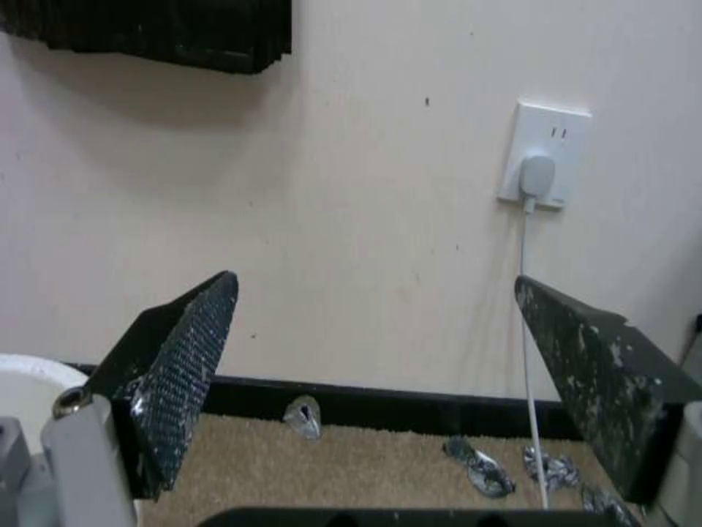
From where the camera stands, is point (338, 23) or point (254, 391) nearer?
point (338, 23)

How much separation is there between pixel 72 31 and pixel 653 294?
2.386ft

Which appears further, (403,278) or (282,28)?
(403,278)

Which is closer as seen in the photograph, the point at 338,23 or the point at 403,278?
the point at 338,23

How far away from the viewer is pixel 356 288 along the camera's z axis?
491 mm

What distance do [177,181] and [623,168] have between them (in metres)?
0.539

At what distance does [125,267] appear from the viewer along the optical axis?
1.559 ft

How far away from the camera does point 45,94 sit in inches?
15.29

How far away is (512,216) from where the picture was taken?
45.1cm

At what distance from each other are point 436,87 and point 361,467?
1.327ft

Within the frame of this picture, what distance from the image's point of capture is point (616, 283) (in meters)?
0.494

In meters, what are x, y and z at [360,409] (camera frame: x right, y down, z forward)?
(0.013, 0.173, 0.565)

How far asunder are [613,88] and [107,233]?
2.027ft

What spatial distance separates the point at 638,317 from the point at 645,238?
0.102 m

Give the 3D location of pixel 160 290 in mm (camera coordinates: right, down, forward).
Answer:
(-264, 27, 490)

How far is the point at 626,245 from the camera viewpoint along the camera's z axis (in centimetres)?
47.2

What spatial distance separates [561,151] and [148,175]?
1.606 feet

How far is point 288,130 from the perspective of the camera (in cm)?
40.7

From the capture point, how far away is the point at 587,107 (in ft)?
1.317

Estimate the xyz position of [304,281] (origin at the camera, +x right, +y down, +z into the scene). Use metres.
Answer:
(-0.065, 0.018, 0.486)

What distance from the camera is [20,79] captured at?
1.255 feet
